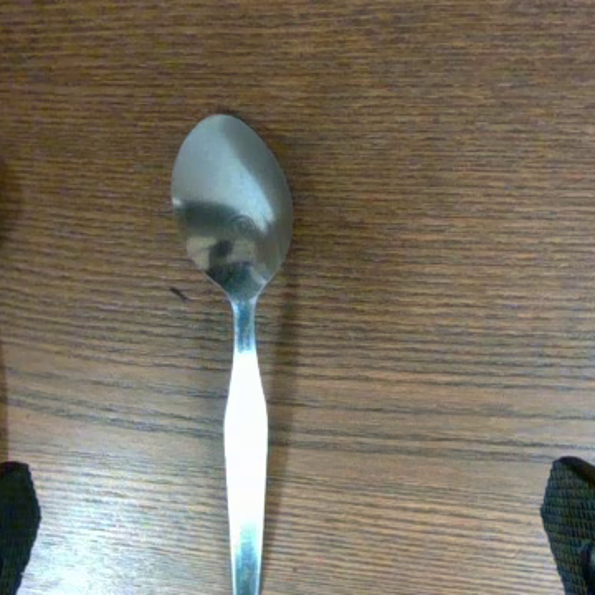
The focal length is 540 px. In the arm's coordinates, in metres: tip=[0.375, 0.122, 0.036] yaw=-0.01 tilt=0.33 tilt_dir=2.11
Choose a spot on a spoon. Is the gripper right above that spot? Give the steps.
Spoon: at (232, 199)
Where the gripper would land: (321, 399)
Error right in the picture ≈ -0.021 m
Error up in the picture ≈ 0.051 m
Picture right, in the arm's axes = (cos(yaw), sin(yaw)) = (cos(-0.01), sin(-0.01)) = (1.000, -0.010)
Picture up, in the arm's axes = (-sin(yaw), cos(yaw)) = (0.010, 1.000)
Move = error right × picture right + error up × picture up = -0.021 × (1.000, -0.010) + 0.051 × (0.010, 1.000) = (-0.020, 0.051) m
Goal = tip + move = (0.375, 0.122) + (-0.020, 0.051) = (0.355, 0.173) m
Distance to move = √((-0.020)² + 0.051²) = 0.055 m
Lined up (within 0.02 m)? 0.055 ≥ 0.02, so no
